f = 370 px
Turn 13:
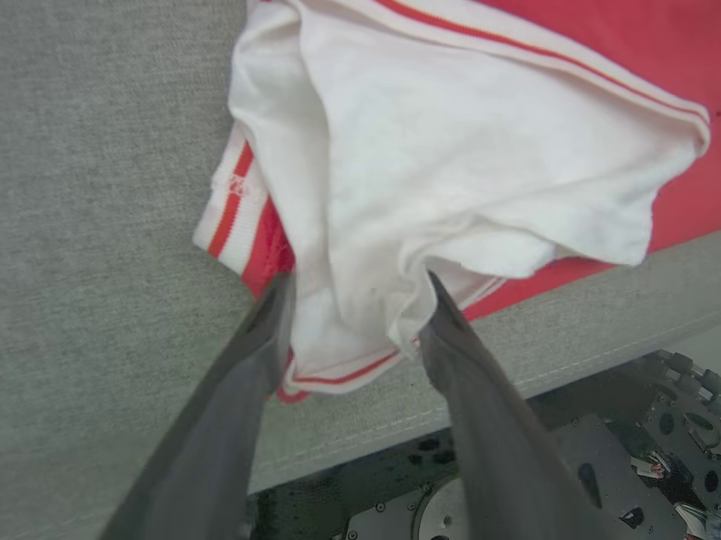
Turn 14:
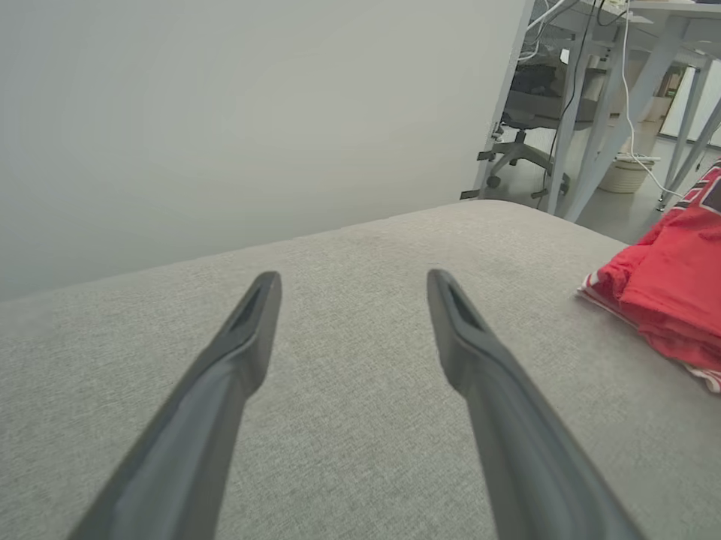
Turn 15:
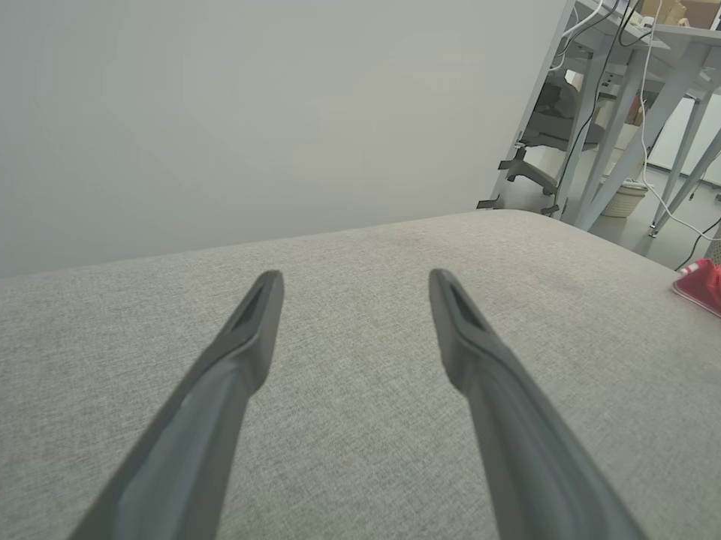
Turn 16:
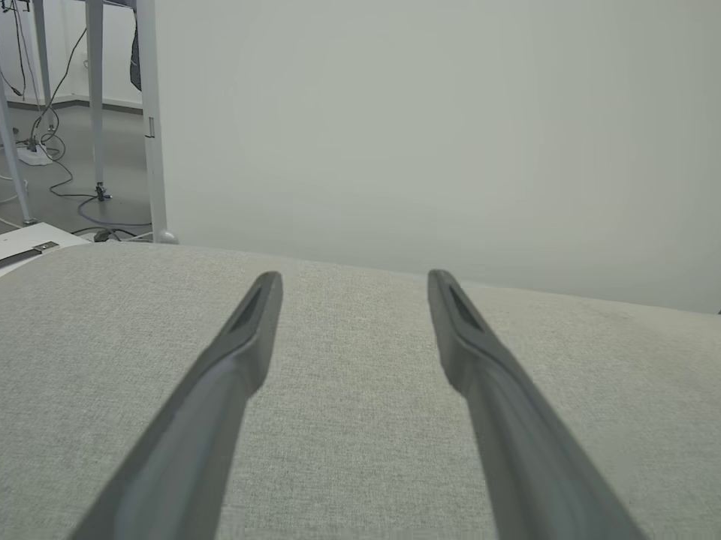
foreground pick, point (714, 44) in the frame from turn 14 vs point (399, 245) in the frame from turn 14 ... point (399, 245) in the frame from turn 14
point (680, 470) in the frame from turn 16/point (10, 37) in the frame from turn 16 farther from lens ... point (10, 37) in the frame from turn 16
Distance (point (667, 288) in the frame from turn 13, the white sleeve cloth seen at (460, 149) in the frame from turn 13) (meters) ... 0.13
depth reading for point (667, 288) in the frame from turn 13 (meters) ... 0.17
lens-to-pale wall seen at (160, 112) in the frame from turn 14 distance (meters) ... 0.42
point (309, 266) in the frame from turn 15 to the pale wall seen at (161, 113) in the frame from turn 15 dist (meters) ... 0.27
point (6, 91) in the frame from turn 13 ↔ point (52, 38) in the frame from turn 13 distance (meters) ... 0.02
